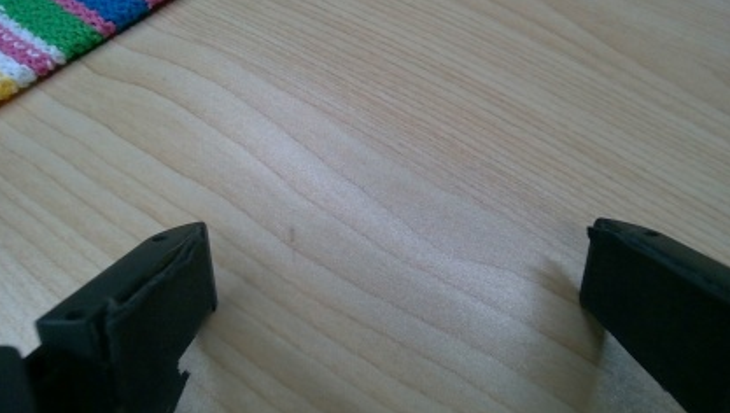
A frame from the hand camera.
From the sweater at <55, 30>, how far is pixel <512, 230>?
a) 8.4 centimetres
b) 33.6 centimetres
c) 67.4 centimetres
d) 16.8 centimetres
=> d)
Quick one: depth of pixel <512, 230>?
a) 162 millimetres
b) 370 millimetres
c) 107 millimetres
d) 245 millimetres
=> c)
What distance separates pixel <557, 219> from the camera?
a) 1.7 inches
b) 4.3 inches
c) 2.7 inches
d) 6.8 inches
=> b)
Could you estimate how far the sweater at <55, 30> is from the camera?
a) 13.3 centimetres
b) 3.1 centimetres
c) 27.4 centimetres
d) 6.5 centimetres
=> a)
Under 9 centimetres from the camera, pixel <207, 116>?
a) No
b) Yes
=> a)
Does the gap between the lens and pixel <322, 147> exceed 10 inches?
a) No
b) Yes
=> a)
